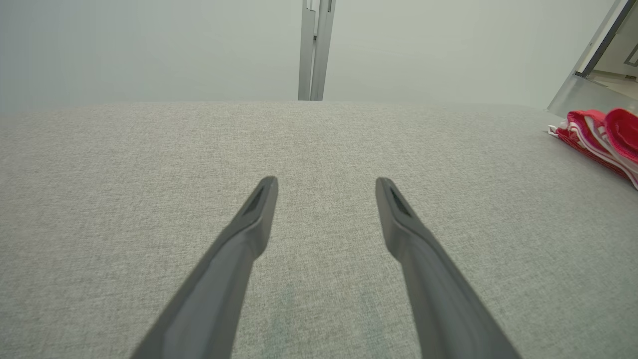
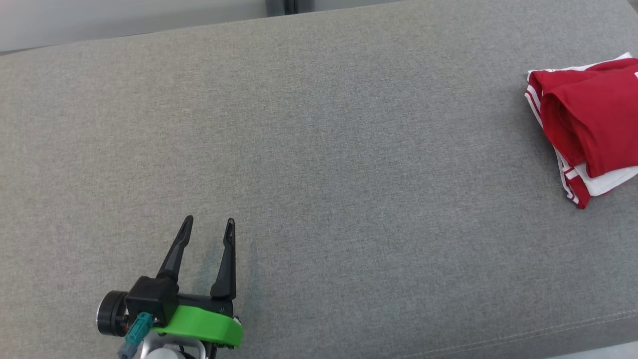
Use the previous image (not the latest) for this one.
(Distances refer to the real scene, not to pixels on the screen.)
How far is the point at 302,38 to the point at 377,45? A straight line from the point at 302,38 to the point at 377,45 would be 8.2 inches long.
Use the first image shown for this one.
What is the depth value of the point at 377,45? The point at 377,45 lies at roughly 25.6 inches from the camera.
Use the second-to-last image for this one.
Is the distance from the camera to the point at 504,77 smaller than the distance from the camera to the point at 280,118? no
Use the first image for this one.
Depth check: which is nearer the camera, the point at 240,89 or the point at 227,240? Of the point at 240,89 and the point at 227,240, the shallower in depth is the point at 227,240.
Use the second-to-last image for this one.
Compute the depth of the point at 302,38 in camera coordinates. The camera sees the point at 302,38 at a depth of 23.5 inches.
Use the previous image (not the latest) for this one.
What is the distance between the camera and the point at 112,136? In camera coordinates, the point at 112,136 has a depth of 9.8 inches.
